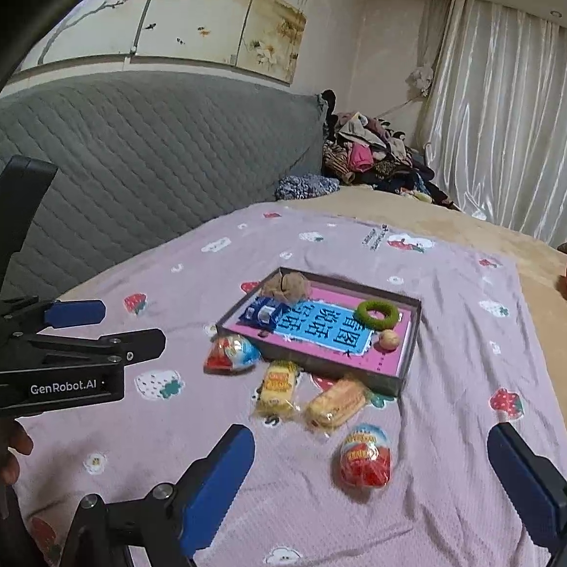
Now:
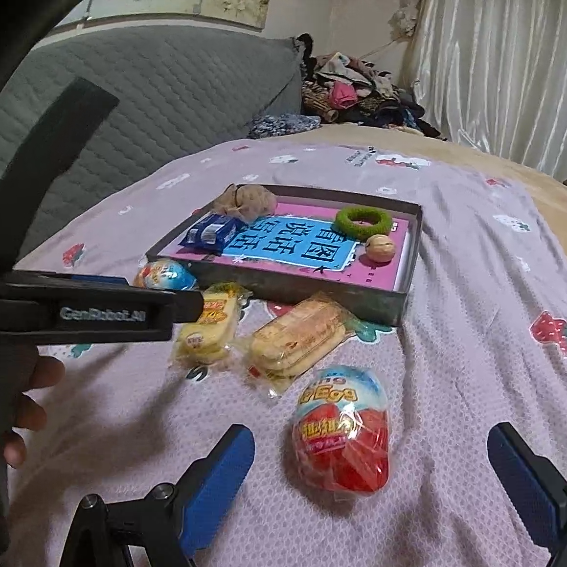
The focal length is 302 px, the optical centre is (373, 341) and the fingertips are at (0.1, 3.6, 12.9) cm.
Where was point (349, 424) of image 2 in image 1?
[372, 453]
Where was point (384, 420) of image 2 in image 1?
[388, 453]
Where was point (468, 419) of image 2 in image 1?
[436, 459]
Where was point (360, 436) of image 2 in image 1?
[377, 459]
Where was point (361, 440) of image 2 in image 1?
[377, 460]
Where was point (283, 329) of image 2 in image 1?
[330, 399]
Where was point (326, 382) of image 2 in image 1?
[360, 433]
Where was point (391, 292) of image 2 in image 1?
[394, 377]
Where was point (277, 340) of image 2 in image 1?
[327, 406]
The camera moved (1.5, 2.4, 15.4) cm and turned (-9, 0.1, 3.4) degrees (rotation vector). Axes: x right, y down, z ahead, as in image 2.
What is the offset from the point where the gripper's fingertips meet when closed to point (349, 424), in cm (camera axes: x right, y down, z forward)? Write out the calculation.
In image 1: (372, 453)
Lens distortion: small
With the camera's turn undone = (372, 453) rotated by (9, -0.1, -3.4) degrees = (377, 402)
Shift in x = 377 − 349 = 28 px
Pixels from centre = 377 − 373 = 4 px
Depth = (focal length × move right − pixels from centre × move ahead) / shift = (302 × 1.5 − 4 × 15.4) / 28 = (453 − 61.6) / 28 = 391.4 / 28 = 14.0 cm
Right of the camera ≈ -1.1 cm
Down from the camera ≈ 4.0 cm
From the fingertips = (right, down, depth) − fingertips = (-1.1, 4.0, 14.0) − (0.1, 3.6, 12.9) = (-1.2, 0.4, 1.1) cm
Between the fingers? maybe
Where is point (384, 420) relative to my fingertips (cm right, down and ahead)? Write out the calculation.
In image 1: (388, 453)
Lens distortion: too large to triangulate
Depth by eye ≈ 14.8 cm
Right of the camera = (x − centre x) × depth / focal length = (384 − 373) × 14.8 / 302 = 0.5 cm
Down from the camera = (y − centre y) × depth / focal length = (420 − 341) × 14.8 / 302 = 3.9 cm
From the fingertips = (right, down, depth) − fingertips = (0.5, 3.9, 14.8) − (0.1, 3.6, 12.9) = (0.4, 0.3, 1.9) cm
Between the fingers? no
